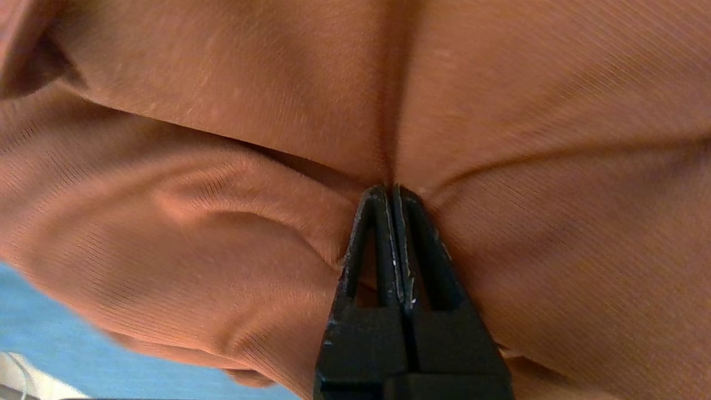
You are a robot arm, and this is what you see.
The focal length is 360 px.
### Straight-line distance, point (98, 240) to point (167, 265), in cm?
2.8 centimeters.

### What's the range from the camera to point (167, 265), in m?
0.123 meters.

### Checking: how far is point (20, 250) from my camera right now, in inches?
5.0 inches.

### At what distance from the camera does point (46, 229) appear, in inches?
4.9 inches.

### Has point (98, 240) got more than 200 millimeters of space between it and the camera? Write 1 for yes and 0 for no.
0

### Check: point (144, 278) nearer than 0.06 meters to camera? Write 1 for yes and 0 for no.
0

